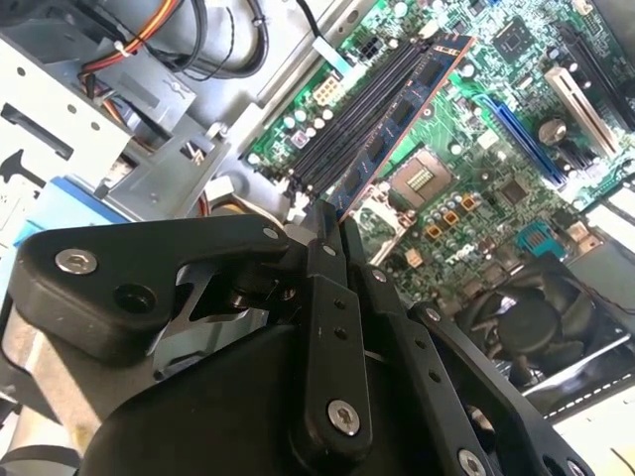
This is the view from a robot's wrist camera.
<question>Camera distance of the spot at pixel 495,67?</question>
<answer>28 centimeters</answer>
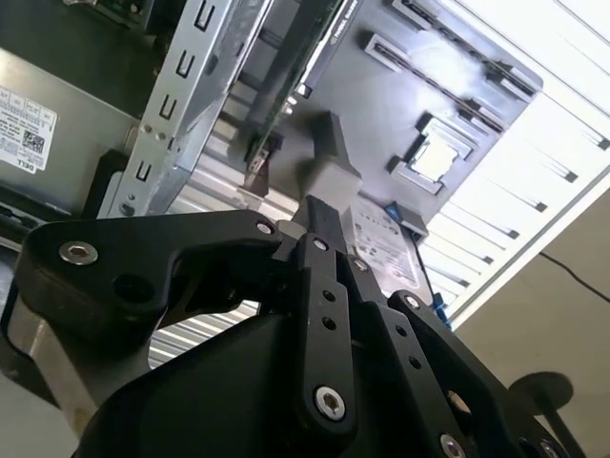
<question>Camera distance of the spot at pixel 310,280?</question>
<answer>9 centimeters</answer>
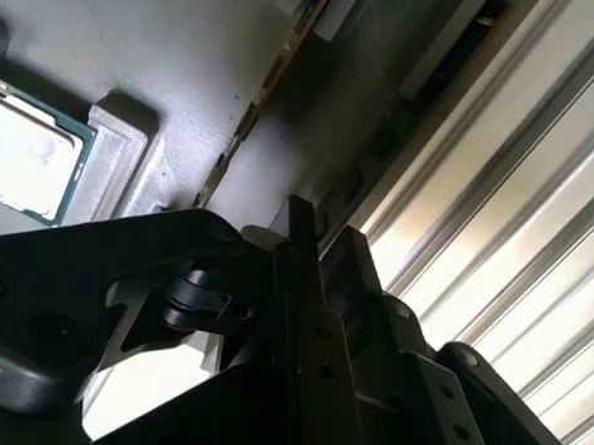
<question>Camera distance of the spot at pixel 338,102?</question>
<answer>15 centimeters</answer>
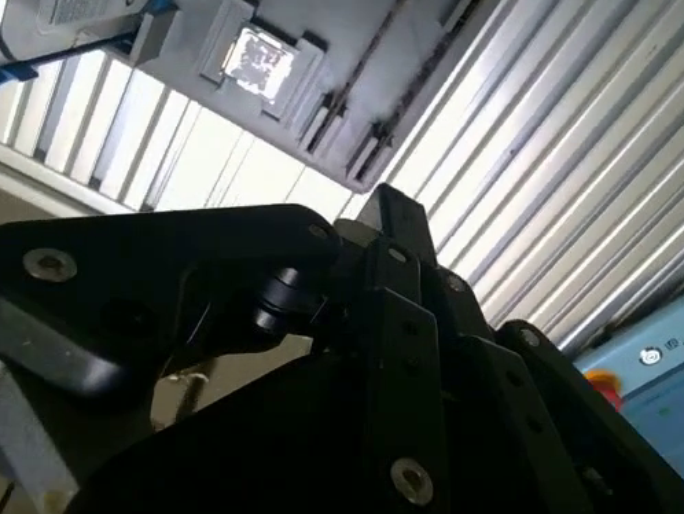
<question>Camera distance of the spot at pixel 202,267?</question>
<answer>9 centimeters</answer>
